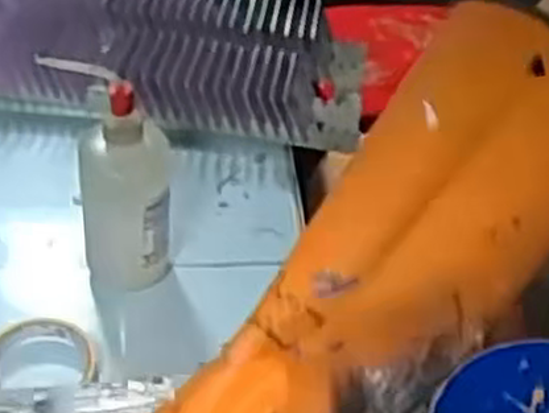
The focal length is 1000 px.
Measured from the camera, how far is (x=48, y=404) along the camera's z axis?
569 mm

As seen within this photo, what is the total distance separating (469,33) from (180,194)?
0.552 m

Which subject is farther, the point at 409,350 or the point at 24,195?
the point at 24,195

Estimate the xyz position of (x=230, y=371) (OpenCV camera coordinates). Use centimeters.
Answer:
(-1.7, 6.2, 38.2)

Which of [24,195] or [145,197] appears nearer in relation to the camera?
[145,197]

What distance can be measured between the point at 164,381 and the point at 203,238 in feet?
1.054

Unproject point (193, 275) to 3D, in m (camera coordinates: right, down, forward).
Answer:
(-0.071, 0.059, 0.867)

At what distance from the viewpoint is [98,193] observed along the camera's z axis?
783 mm

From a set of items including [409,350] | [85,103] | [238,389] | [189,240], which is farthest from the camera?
[85,103]

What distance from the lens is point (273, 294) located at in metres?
0.393

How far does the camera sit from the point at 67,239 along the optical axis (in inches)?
34.65

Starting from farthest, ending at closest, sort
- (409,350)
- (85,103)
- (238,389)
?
(85,103)
(409,350)
(238,389)

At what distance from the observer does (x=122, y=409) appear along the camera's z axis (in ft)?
1.847

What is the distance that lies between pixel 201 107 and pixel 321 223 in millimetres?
568

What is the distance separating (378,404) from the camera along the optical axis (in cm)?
41.8

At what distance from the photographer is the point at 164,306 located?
85.1cm

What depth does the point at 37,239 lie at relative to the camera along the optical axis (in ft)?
2.894

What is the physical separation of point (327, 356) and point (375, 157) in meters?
0.080

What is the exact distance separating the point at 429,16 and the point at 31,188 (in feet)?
3.180

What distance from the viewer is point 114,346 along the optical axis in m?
0.818

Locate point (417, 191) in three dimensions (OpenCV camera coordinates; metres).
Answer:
(0.055, -0.006, 0.394)

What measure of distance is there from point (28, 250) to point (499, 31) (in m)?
0.574
